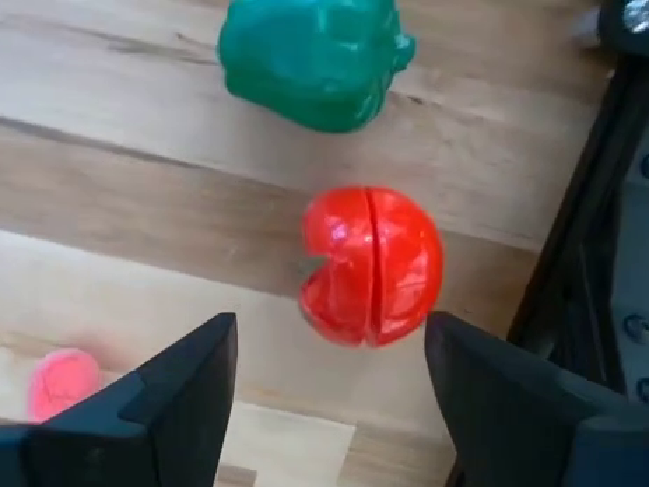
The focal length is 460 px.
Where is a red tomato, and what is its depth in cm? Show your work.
Location: (371, 291)
Endpoints: (368, 344), (376, 188)
Apparent size = sqrt((376 - 368)^2 + (344 - 188)^2) = 156 px
True size ≈ 4.9 cm
Depth = focal length * true size / apparent size = 460 * 4.9 / 156 = 14.4 cm
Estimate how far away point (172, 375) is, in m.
0.072
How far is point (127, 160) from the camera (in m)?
0.176
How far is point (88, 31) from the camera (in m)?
0.163
